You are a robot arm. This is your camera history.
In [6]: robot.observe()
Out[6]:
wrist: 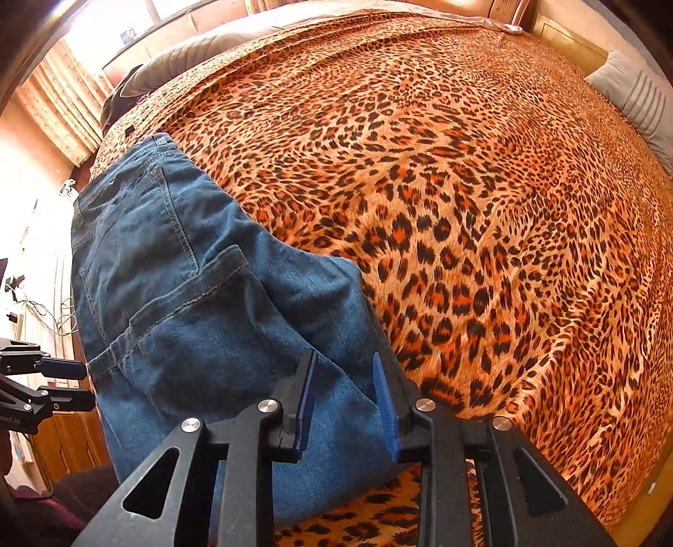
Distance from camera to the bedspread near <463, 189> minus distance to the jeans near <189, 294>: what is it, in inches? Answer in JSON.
{"result_in": 2.3}
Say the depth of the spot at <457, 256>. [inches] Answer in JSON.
{"result_in": 7.0}
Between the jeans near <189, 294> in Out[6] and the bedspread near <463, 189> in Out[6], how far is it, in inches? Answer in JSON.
{"result_in": 8.8}
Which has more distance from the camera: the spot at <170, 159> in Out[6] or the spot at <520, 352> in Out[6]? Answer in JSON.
{"result": "spot at <170, 159> in Out[6]"}
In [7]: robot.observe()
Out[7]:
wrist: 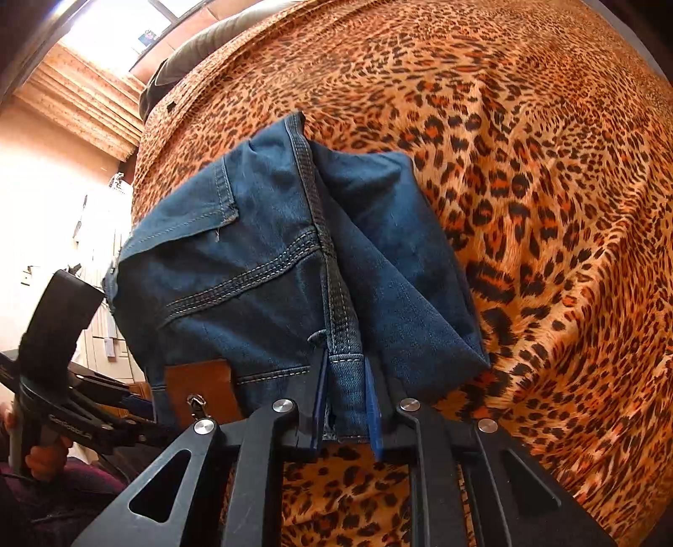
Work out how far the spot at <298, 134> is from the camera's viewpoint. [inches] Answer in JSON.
{"result_in": 5.7}
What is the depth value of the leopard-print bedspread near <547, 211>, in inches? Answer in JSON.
{"result_in": 4.9}
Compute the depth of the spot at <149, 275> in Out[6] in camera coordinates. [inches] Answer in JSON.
{"result_in": 5.9}
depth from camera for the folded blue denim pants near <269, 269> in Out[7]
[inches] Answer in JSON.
{"result_in": 5.0}
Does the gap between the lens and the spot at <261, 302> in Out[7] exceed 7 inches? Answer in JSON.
{"result": false}
